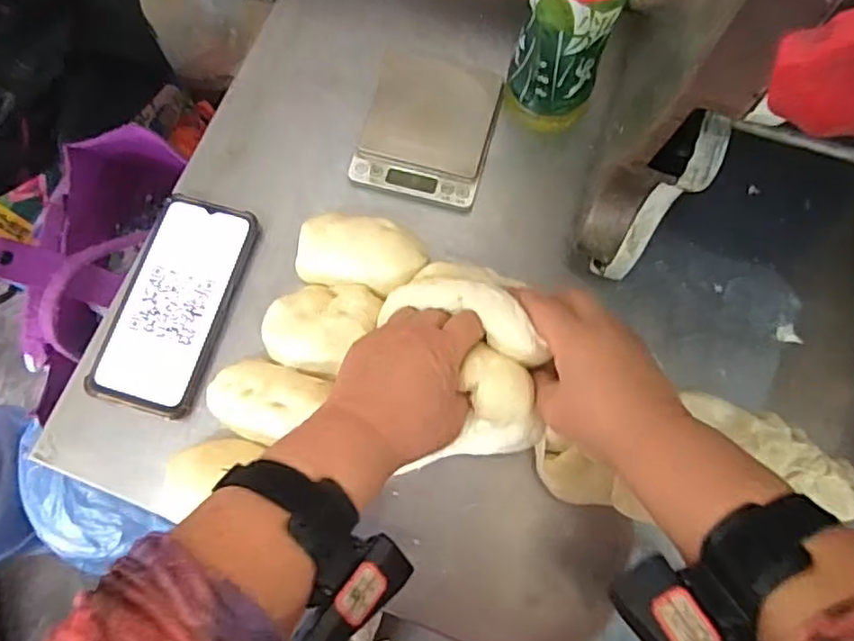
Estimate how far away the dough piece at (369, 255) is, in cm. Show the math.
Edge pixels: (297, 239), (427, 263)
Actual span across the line of sight ≈ 10.1 cm
Span in the image = √((427 − 297)² + (263 − 239)²) = 132 px
Focal length ≈ 640 px
Distance = focal length × actual span / span in the image = 640 × 10.1 / 132 = 49.0 cm
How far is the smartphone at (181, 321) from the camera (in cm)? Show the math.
Edge pixels: (212, 204), (134, 406)
Actual span across the line of sight ≈ 16.7 cm
Span in the image = √((212 − 134)² + (406 − 204)²) = 217 px
Distance = focal length × actual span / span in the image = 640 × 16.7 / 217 = 49.3 cm
